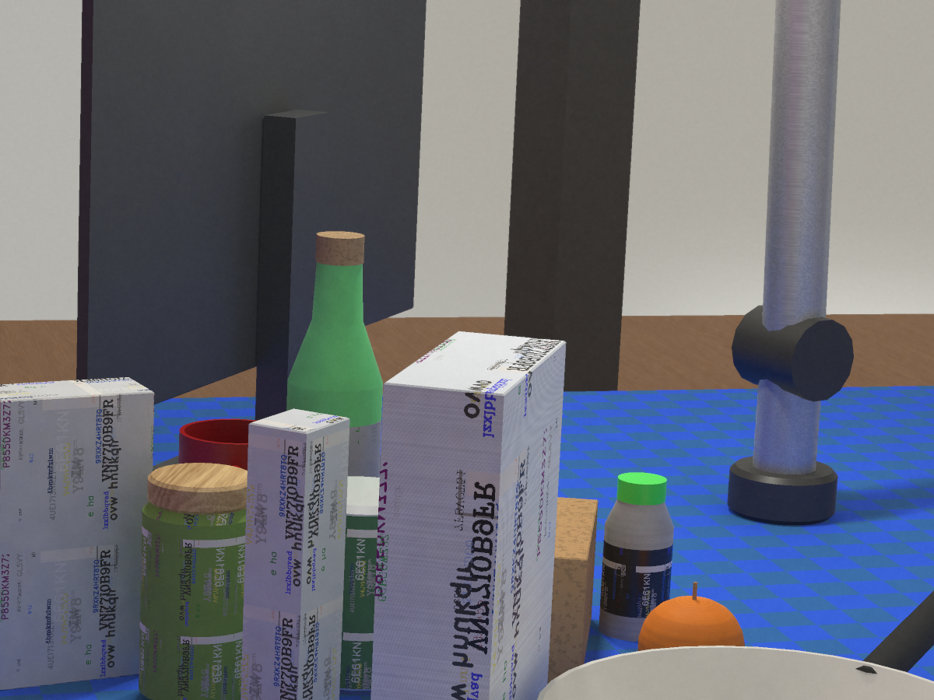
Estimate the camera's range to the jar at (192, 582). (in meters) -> Along the camera's viewing axis, the jar at (192, 582) is 1.32 metres out.
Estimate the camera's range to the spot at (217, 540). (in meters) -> Along the camera's viewing axis, the spot at (217, 540) is 1.31 metres out.
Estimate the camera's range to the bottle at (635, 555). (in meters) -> Along the camera's viewing axis, the bottle at (635, 555) is 1.49 metres out.
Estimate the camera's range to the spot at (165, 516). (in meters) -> Along the camera's viewing axis, the spot at (165, 516) is 1.32 metres out.
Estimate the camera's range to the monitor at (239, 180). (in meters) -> Along the camera's viewing axis, the monitor at (239, 180) is 1.71 metres out.
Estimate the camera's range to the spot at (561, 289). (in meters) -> Along the camera's viewing axis, the spot at (561, 289) is 4.22 metres out.
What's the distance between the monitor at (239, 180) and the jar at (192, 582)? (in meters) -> Straight-line distance, the monitor at (239, 180) to the jar at (192, 582): 0.47 metres.
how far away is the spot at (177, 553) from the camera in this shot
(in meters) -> The range from the camera to the spot at (177, 553) is 1.31 metres.
